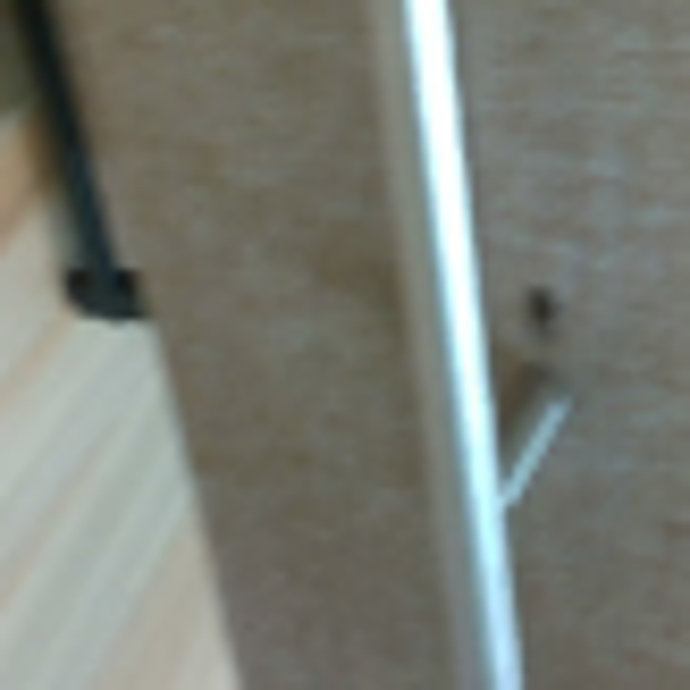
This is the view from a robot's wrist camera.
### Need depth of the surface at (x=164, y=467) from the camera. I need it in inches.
24.7

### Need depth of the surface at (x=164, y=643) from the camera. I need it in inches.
24.9

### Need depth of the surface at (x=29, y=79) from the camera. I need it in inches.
20.3

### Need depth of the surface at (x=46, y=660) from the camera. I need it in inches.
21.2

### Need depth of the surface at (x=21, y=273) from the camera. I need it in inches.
20.3

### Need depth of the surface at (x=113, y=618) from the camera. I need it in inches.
23.1

